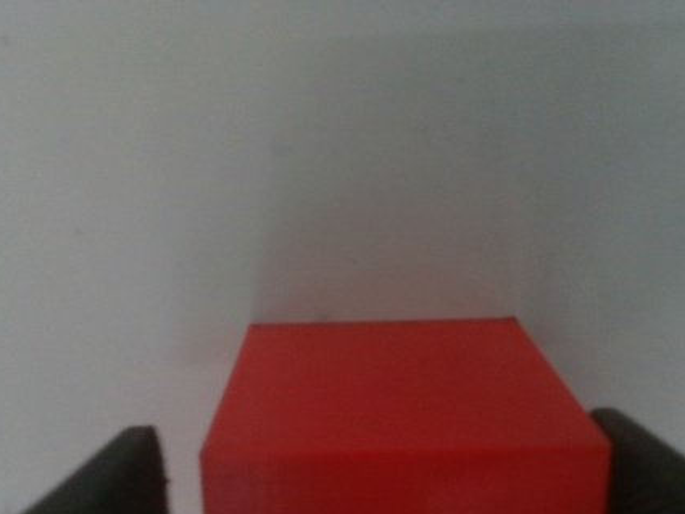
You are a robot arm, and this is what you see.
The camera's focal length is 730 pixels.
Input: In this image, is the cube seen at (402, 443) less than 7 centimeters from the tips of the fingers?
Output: yep
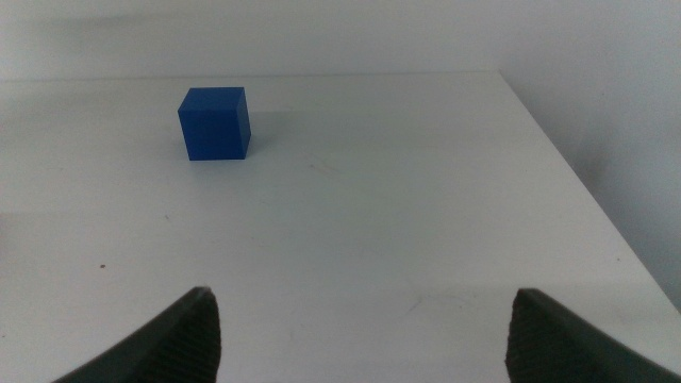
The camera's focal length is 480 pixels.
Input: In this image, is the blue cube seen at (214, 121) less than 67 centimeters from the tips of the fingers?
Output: yep
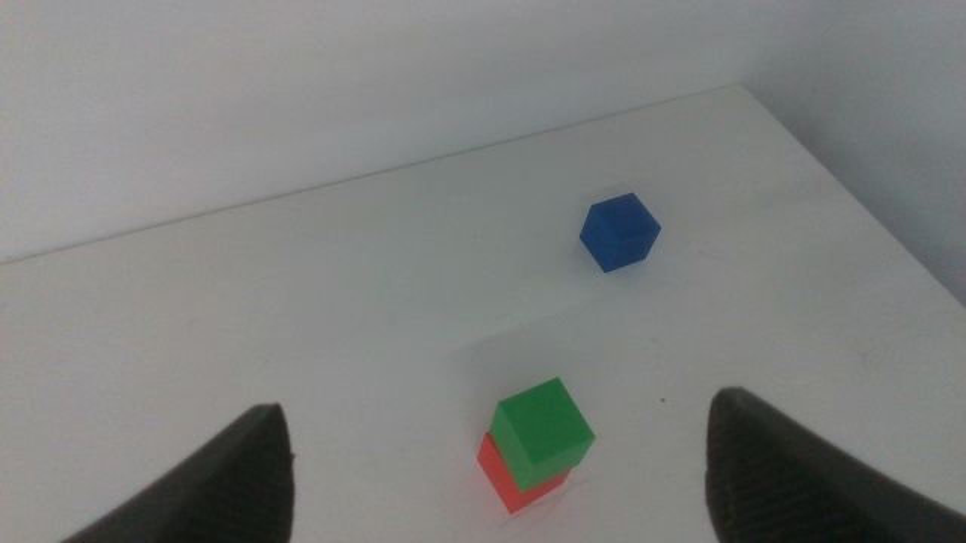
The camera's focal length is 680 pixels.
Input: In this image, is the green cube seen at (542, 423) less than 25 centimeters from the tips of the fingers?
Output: nope
